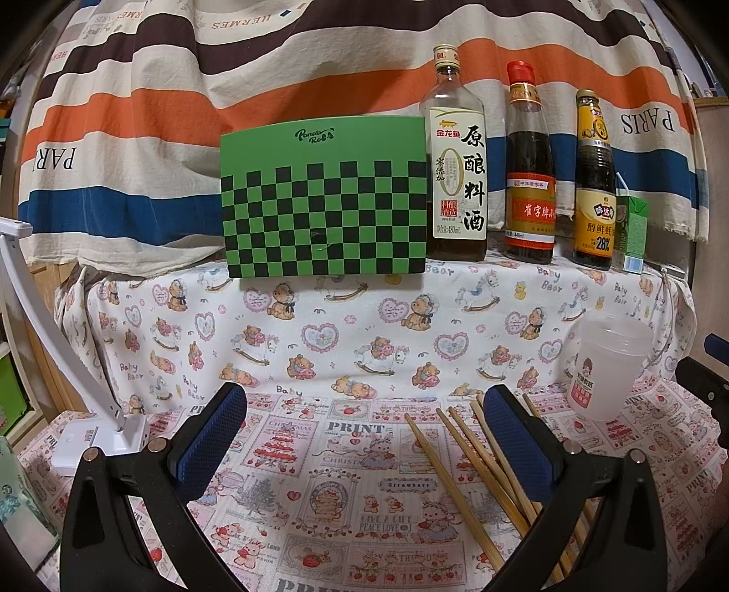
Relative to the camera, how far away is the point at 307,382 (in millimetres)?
288

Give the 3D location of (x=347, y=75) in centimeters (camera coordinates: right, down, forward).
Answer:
(-1.8, -26.9, 24.8)

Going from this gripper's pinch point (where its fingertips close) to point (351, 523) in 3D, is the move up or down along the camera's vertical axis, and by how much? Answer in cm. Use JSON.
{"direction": "down", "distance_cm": 11.5}

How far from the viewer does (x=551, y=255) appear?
0.270m

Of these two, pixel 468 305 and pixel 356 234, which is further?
pixel 468 305

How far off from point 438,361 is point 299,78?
1.129ft

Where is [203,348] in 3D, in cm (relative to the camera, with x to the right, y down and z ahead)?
(-17.7, 4.9, 27.3)

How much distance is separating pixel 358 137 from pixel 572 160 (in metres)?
0.282

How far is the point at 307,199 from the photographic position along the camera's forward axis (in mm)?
208

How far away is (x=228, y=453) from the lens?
0.673 feet

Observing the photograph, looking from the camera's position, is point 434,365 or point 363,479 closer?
point 363,479

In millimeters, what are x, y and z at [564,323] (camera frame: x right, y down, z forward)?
(234, 22, 263)

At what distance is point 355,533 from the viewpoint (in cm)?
14.0

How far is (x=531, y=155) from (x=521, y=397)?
274mm

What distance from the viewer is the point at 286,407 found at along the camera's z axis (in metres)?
0.277

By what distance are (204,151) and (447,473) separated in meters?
0.400

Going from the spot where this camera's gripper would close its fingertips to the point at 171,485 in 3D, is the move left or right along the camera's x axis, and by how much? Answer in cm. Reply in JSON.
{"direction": "left", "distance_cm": 5.0}

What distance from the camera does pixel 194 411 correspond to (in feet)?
0.885

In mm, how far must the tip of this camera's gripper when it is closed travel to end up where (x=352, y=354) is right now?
148

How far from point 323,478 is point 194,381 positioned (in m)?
0.198

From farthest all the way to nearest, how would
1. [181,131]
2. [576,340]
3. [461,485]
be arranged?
[576,340], [181,131], [461,485]

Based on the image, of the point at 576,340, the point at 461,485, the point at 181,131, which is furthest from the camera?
the point at 576,340

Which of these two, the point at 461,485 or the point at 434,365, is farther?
the point at 434,365

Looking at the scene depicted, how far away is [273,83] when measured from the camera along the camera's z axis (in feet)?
0.732

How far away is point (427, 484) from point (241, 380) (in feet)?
0.743

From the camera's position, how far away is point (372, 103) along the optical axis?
0.298m

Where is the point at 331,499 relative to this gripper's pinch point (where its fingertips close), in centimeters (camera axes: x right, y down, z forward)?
(-2.3, 10.9, 3.8)
